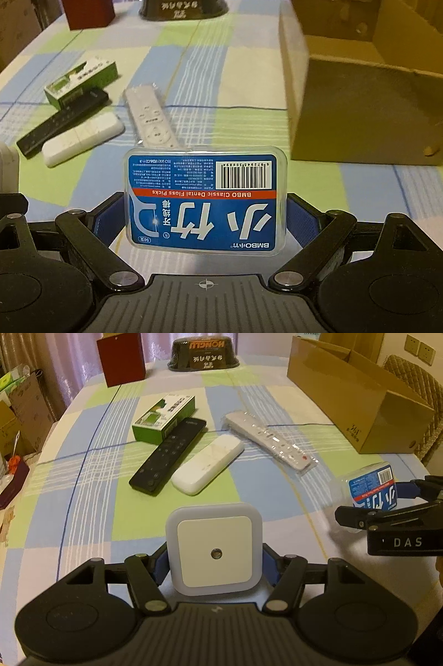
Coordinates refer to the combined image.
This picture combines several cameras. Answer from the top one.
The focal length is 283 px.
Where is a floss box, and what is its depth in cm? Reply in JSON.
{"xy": [206, 200], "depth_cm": 11.7}
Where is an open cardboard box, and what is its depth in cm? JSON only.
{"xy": [369, 110], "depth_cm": 23.5}
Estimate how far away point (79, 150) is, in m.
0.320
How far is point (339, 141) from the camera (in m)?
0.268
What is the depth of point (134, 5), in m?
0.691
